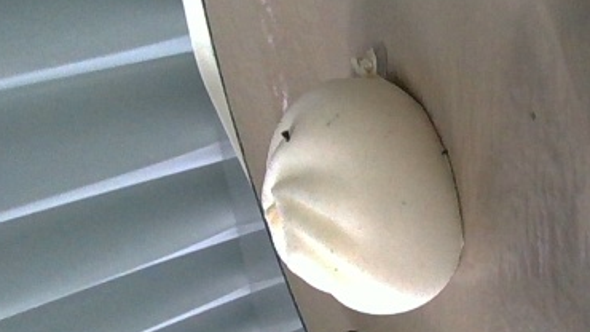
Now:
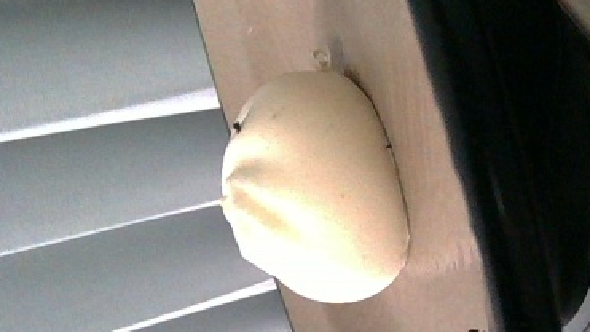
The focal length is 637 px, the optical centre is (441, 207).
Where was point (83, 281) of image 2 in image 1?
[24, 149]
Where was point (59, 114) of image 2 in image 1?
out of view
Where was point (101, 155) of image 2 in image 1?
[20, 2]
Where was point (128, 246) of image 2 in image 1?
[63, 115]
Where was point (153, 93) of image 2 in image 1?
out of view
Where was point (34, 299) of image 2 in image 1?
out of view
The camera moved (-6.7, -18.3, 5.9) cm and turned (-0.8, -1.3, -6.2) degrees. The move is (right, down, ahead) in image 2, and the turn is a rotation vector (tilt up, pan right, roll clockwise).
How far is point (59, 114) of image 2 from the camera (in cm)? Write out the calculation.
Match in image 1: out of view, so can't triangulate
Depth by eye ≈ 41.1 cm
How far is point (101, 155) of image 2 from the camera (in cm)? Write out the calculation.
Match in image 1: (20, 2)
Lens distortion: small
Corrected for the turn = (20, 2) rotated by (0.8, 1.3, 6.2) degrees = (63, -48)
Parallax in y = -48 - 155 = -203 px
Pixels from centre = -48 - 207 = -255 px
Depth = (focal length * move down - pixels from centre * move ahead) / parallax = (637 * (-18.3) - (-255) * 5.9) / (-203) = (-11657.1 - (-1504.5)) / (-203) = -10152.6 / (-203) = 50.0 cm
